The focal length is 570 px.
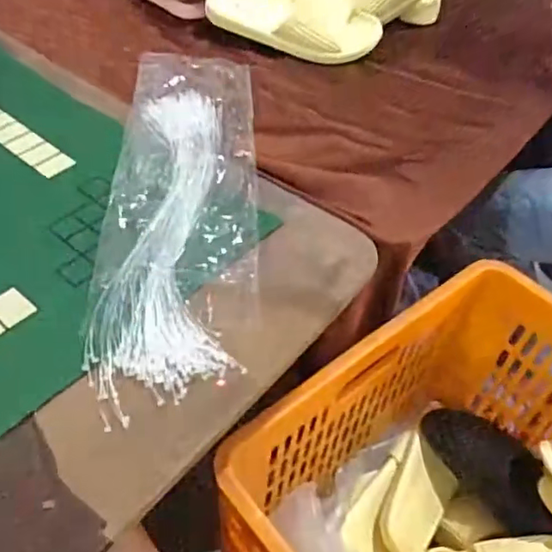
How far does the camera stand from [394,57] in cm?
100.9

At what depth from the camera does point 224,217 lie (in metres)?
0.581

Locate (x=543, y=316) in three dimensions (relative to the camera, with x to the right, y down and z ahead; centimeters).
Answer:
(34.5, 5.2, 74.1)

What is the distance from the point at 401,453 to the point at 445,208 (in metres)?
0.401

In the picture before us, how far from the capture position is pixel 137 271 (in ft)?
1.699

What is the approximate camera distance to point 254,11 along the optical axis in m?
0.891

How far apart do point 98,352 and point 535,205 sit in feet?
2.056

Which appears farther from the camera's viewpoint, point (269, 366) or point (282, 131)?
point (282, 131)

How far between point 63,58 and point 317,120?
0.404 m

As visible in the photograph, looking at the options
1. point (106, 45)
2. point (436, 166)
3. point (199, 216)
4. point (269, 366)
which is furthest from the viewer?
point (106, 45)

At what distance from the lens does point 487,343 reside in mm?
839

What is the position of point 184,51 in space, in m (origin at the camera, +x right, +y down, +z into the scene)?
(-0.141, -0.346, 0.868)

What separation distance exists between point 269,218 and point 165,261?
0.123 m

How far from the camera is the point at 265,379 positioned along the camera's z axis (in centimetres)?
47.2

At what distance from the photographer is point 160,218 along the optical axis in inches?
22.78

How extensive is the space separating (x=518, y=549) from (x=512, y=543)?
1.0cm

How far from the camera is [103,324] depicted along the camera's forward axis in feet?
1.596

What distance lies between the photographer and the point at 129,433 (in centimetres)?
43.1

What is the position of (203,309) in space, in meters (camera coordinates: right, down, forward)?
(-0.063, 0.029, 0.498)

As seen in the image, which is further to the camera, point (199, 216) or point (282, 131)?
point (282, 131)

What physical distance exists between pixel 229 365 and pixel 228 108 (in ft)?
1.287

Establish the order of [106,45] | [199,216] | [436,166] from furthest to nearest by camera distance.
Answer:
[106,45] > [436,166] > [199,216]

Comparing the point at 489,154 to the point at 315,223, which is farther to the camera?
the point at 489,154
